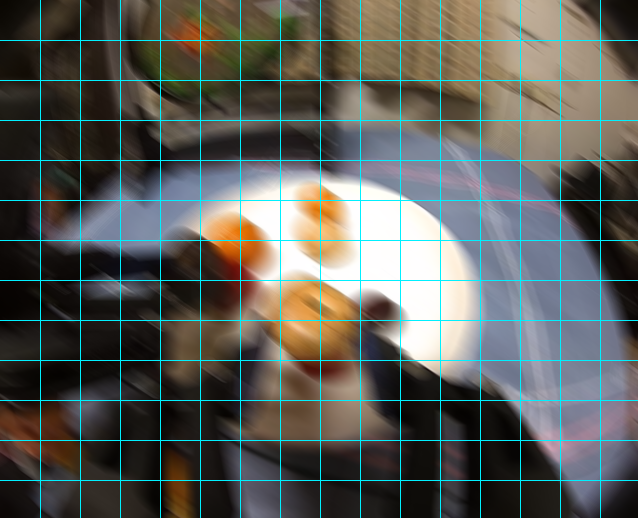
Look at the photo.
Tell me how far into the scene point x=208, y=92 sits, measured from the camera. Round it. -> The range from the camera to point x=208, y=92 is 0.28 m.
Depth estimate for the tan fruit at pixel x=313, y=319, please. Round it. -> The distance from the camera to the tan fruit at pixel x=313, y=319 is 0.10 m.
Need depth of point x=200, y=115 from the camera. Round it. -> The scene depth at point x=200, y=115 is 0.31 m.
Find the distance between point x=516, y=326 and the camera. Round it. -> Seen from the camera, point x=516, y=326 lies at a depth of 0.15 m.
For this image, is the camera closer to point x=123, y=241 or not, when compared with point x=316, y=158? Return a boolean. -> True
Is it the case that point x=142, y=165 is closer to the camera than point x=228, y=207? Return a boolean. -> False
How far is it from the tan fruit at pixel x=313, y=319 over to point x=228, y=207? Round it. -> The direct distance between the tan fruit at pixel x=313, y=319 and point x=228, y=207 works out to 0.19 m.
